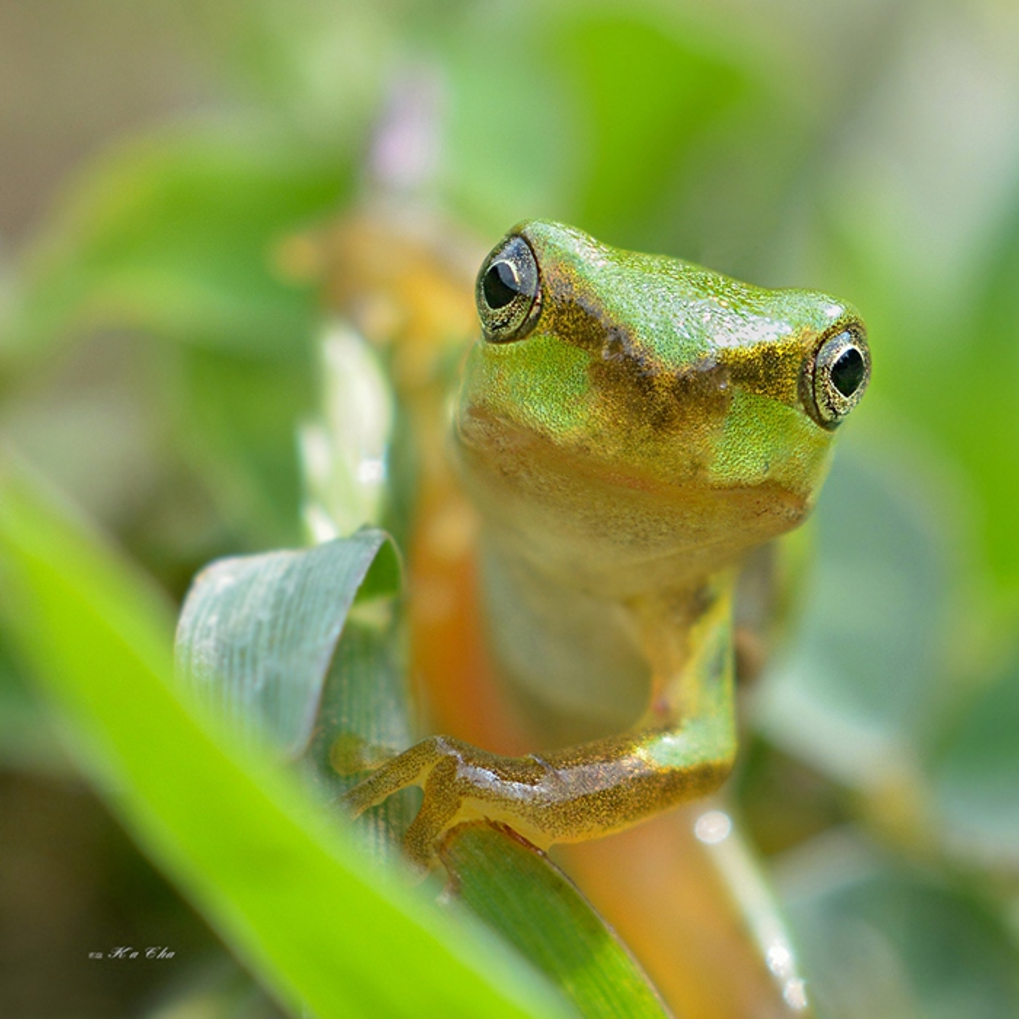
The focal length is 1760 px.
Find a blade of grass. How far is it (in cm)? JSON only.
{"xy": [546, 920], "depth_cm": 4.9}
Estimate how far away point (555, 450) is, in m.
0.055
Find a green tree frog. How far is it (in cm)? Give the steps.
Location: (622, 517)
Endpoints: (539, 845), (687, 264)
Apparent span = √((687 - 539)² + (845 - 264)²) = 600 px
Actual span ≈ 1.9 cm
Distance from the camera = focal length × actual span / apparent span = 1760 × 1.9 / 600 = 5.6 cm
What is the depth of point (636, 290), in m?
0.054
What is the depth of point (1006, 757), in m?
0.080
